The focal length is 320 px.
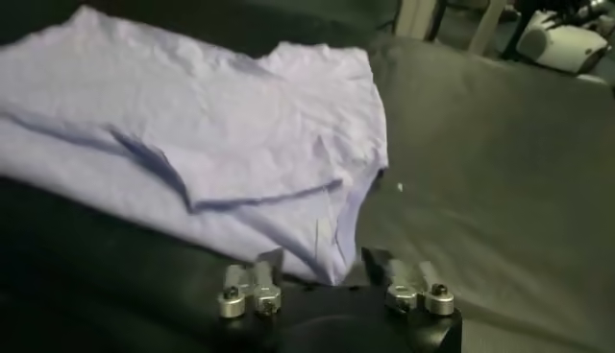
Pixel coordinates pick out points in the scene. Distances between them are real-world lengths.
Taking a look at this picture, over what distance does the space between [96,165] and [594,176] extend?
571 mm

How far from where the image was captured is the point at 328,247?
0.266m

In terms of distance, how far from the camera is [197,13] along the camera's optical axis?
1.998 ft

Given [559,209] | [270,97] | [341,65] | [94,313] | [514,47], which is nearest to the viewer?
[94,313]

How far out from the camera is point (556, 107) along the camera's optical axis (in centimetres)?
47.8

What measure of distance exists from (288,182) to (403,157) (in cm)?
15.4

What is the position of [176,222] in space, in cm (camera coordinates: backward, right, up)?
(-28.7, -12.1, -3.6)

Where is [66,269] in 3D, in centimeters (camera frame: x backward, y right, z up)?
(-26.4, -20.4, -7.4)

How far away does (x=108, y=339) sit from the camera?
23.2 centimetres

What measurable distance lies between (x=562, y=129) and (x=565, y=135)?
0.013m

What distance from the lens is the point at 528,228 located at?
1.062 ft

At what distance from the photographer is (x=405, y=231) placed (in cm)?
31.1

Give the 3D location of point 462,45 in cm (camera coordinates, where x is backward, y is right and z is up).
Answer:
(-251.0, 123.2, 109.4)

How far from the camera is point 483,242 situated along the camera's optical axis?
30.9 centimetres

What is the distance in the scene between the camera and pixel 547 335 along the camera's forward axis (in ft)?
0.832

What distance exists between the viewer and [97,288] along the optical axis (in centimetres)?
25.6

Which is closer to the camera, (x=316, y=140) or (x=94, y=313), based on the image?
(x=94, y=313)

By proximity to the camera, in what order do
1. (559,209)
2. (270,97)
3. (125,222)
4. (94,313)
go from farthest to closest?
(270,97) > (559,209) > (125,222) > (94,313)

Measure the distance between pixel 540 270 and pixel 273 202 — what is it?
0.847 ft

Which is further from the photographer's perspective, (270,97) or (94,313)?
(270,97)

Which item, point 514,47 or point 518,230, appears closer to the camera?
point 518,230

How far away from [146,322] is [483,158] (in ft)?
1.307

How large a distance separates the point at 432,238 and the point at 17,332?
13.74 inches
